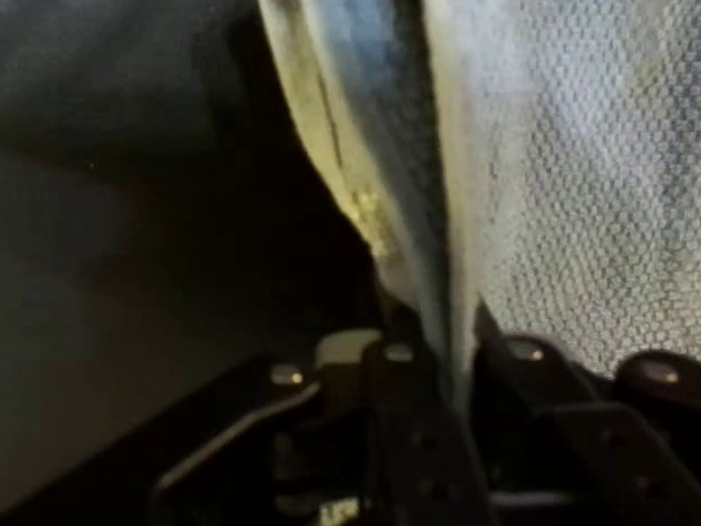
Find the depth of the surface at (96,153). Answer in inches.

approximately 8.5 in

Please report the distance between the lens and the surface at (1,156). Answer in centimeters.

approximately 20.9 cm

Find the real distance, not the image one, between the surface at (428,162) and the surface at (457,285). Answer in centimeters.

approximately 2.2 cm

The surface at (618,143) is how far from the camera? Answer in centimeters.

approximately 19.3 cm

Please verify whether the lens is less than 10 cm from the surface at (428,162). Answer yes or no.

no

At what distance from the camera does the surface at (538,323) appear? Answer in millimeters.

approximately 189 mm

